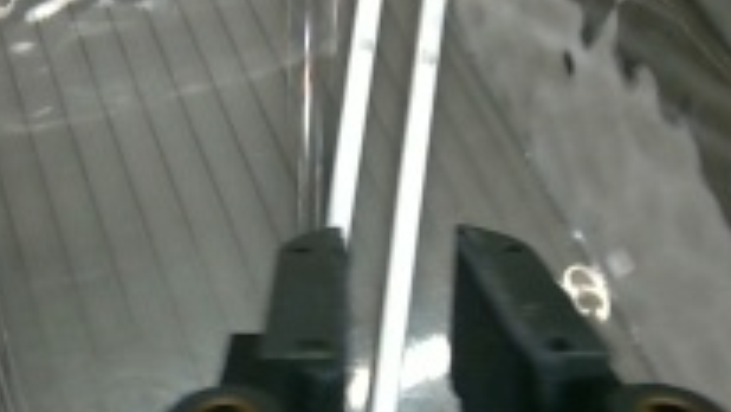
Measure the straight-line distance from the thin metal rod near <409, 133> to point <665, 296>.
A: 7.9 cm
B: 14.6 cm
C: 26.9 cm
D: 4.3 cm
A
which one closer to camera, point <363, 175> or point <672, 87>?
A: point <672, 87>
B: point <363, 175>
A
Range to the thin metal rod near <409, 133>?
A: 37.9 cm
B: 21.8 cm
B
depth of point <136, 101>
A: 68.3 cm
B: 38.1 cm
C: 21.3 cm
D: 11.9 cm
C
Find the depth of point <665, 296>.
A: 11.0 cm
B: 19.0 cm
B
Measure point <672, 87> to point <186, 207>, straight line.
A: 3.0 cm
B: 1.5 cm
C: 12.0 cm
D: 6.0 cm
C
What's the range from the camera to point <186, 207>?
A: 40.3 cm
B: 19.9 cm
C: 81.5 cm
B
